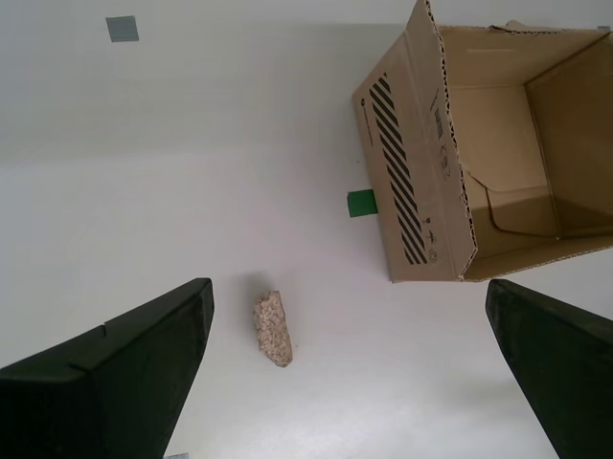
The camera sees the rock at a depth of 30.0 centimetres.
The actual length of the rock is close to 6.1 centimetres.
